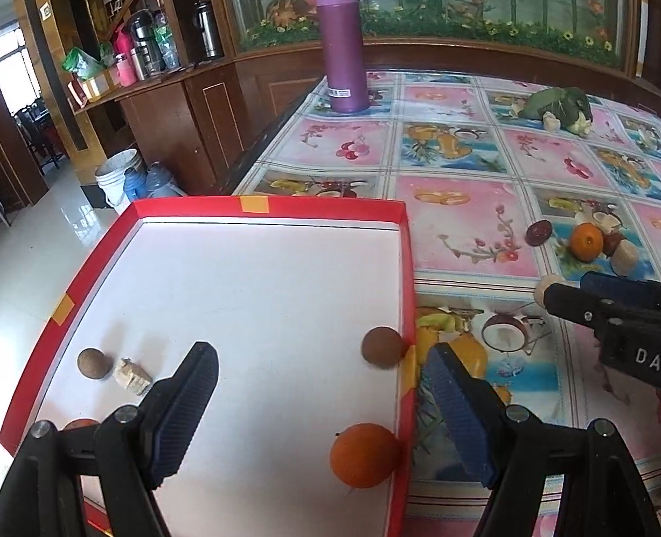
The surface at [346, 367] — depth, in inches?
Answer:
About 7.5 in.
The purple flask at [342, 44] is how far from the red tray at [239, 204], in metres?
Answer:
Close to 0.306 m.
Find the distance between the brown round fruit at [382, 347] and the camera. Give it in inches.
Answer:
About 7.0 in from the camera.
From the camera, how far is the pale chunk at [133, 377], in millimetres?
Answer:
Approximately 167 mm.
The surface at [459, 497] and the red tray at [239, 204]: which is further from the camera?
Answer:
The red tray at [239, 204] is farther.
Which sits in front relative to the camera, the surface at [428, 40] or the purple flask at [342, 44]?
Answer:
Closer: the purple flask at [342, 44]
